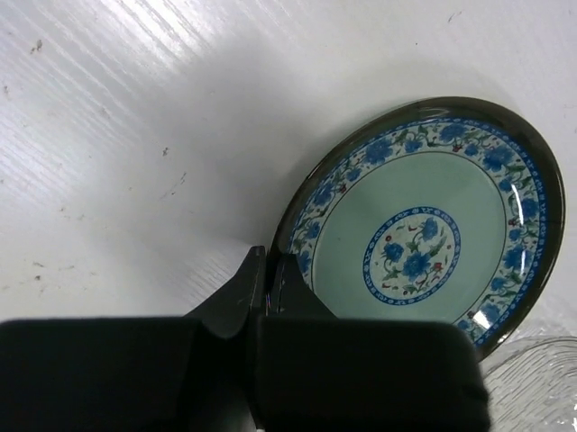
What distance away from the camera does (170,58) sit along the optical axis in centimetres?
12.5

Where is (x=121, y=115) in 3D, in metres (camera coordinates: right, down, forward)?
(-0.061, -0.038, 0.128)

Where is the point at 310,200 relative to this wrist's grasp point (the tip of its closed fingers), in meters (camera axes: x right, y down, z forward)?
(0.015, -0.025, 0.000)

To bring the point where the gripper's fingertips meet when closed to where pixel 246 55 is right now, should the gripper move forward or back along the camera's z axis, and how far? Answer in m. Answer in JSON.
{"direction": "back", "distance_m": 0.019}

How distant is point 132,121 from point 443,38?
128 mm

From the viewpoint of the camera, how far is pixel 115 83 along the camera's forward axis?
124mm

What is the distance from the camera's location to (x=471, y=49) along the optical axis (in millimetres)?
149

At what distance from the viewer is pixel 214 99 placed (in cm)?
13.3

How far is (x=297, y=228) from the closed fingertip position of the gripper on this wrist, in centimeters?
1.6

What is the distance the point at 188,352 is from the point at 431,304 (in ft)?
0.560

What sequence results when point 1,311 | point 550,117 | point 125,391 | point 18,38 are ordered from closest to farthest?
point 125,391 → point 18,38 → point 1,311 → point 550,117

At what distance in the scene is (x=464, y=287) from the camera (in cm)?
18.5

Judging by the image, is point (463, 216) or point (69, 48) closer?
point (69, 48)

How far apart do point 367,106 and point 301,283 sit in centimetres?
8.4

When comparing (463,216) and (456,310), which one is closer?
(463,216)

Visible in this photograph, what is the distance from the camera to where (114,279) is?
0.489 feet

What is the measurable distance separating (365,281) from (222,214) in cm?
7.4

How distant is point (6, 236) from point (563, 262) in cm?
28.0

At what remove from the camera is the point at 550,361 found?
236 mm

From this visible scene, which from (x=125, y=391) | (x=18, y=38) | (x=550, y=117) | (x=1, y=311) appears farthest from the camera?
(x=550, y=117)

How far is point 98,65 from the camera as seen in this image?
4.77 inches

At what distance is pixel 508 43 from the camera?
0.152 m

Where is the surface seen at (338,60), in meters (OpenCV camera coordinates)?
(0.020, -0.062, 0.139)

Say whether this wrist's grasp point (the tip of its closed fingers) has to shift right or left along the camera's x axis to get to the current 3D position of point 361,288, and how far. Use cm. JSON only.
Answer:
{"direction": "right", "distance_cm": 4.1}

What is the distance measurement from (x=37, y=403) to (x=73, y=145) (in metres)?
0.122

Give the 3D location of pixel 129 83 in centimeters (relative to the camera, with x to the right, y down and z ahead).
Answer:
(-5.7, -4.9, 12.5)

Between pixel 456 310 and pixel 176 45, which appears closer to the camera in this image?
pixel 176 45
